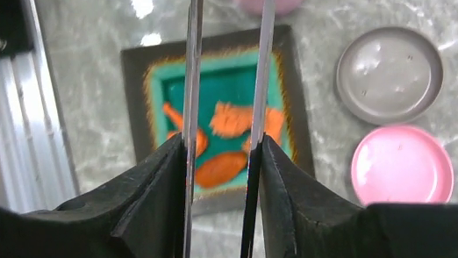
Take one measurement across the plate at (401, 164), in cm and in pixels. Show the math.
Physical size ≈ 11.1 cm
Edge pixels: (351, 166), (450, 163)
Size in the image = √((450 - 351)² + (166 - 163)²) = 99 px
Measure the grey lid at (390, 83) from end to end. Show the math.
Physical size ≈ 11.3 cm
Edge pixels: (383, 27), (395, 123)
Size in the image = √((395 - 383)² + (123 - 27)²) = 97 px
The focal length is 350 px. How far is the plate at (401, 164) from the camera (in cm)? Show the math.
Depth = focal length × physical size / size in the image = 350 × 11.1 / 99 = 39.2 cm
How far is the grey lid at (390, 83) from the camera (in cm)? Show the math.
Depth = focal length × physical size / size in the image = 350 × 11.3 / 97 = 40.8 cm
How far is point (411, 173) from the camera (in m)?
0.41
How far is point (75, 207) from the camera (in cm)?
7.2
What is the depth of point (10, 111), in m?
0.44
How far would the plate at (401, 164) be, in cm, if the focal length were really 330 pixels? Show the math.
Depth = focal length × physical size / size in the image = 330 × 11.1 / 99 = 37.0 cm
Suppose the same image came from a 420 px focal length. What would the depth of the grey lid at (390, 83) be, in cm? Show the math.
Depth = focal length × physical size / size in the image = 420 × 11.3 / 97 = 48.9 cm
